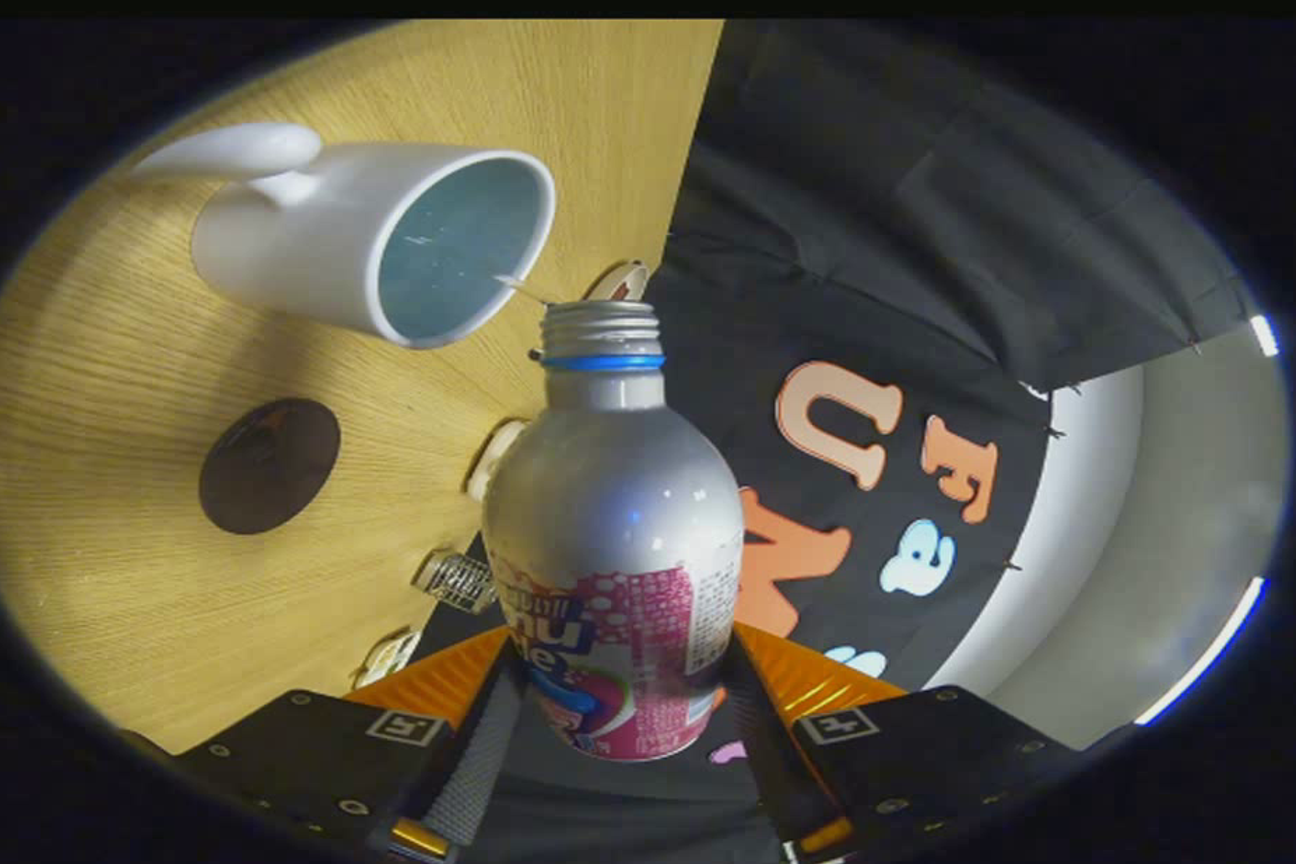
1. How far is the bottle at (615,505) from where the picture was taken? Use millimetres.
91
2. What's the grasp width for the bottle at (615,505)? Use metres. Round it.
0.06
